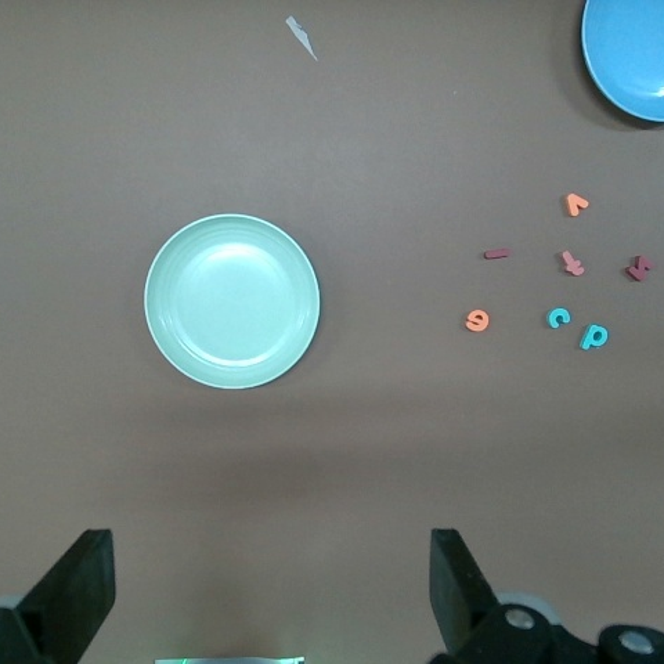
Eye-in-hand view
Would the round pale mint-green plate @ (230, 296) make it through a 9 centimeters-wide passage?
No
